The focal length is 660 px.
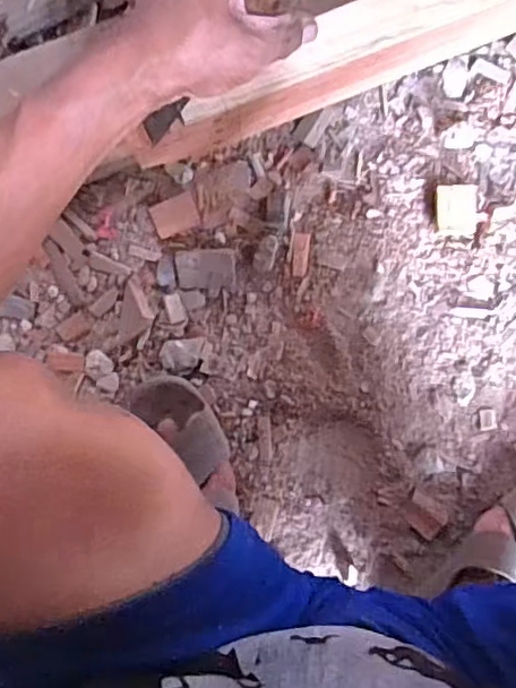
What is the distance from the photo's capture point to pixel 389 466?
2.293 ft

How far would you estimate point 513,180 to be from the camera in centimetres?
69.5

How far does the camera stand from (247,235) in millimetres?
682

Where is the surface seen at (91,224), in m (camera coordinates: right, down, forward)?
(-0.168, -0.121, 0.668)

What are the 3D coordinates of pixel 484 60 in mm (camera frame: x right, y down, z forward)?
(240, -300, 692)

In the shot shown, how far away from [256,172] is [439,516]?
0.41 meters

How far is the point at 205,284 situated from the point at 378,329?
18.8 centimetres

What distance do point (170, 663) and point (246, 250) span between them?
0.43 m

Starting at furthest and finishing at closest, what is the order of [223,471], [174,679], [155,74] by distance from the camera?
[223,471]
[155,74]
[174,679]

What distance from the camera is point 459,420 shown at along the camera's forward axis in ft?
2.30

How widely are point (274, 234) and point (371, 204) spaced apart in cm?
10.9

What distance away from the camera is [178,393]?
2.192 feet

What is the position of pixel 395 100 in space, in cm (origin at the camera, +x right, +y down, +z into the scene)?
(14.6, -25.8, 69.5)

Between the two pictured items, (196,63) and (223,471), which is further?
(223,471)

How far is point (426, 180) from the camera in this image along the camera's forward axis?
69.6cm

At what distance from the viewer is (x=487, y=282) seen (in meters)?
0.70

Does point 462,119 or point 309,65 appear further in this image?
point 462,119

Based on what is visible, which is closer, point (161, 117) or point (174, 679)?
point (174, 679)

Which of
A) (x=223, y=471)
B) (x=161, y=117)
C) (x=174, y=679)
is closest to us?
(x=174, y=679)

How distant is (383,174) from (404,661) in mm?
490

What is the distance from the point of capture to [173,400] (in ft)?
2.19

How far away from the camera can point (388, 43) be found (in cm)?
53.6

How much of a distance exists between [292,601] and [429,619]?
10.9 centimetres
